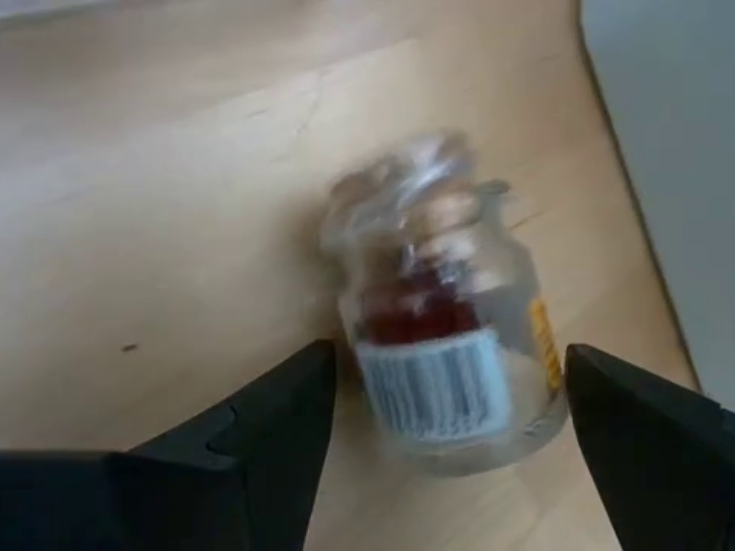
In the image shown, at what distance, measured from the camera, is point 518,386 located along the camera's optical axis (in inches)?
3.45

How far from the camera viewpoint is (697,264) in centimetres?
15.0

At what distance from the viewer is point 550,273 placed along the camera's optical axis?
0.494ft

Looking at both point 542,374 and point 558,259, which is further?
point 558,259

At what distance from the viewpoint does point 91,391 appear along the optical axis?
9.2 centimetres

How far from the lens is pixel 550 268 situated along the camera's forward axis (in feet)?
0.49

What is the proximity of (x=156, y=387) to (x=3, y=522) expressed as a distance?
6.1 cm

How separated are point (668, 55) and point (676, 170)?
0.03 m

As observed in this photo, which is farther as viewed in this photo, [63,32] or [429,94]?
[429,94]

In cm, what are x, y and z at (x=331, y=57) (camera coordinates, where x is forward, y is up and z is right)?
(11.6, 5.1, -0.8)

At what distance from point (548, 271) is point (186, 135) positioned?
0.354ft

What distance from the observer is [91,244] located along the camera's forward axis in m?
0.09

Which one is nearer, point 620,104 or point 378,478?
point 378,478

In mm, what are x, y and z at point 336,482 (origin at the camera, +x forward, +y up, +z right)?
(116, -48, -7)

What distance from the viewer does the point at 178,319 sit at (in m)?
0.10

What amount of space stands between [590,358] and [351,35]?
3.56 inches

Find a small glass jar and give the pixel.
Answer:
(438, 340)

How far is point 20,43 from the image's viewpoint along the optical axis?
8.8 cm
